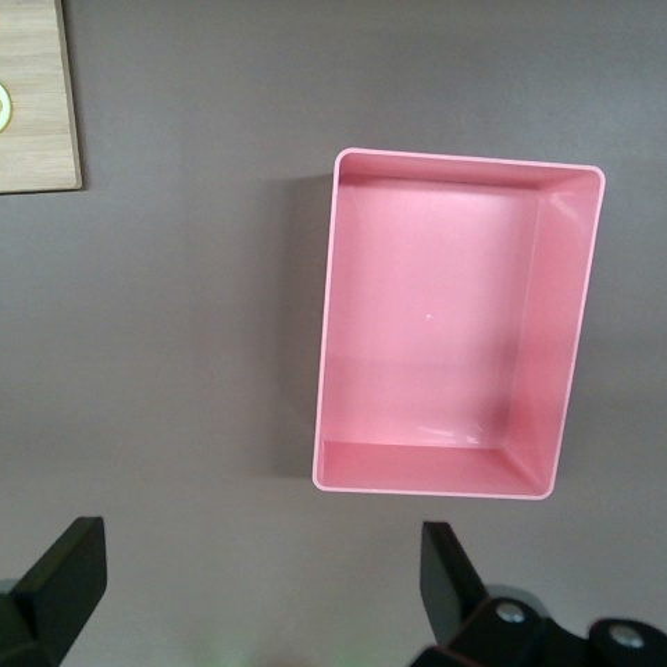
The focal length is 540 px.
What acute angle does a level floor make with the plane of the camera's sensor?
12°
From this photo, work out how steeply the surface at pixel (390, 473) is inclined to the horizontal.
87°
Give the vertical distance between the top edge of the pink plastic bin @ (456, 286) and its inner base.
97 mm
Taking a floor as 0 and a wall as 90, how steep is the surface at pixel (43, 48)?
2°
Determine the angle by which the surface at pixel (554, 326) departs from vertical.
1°
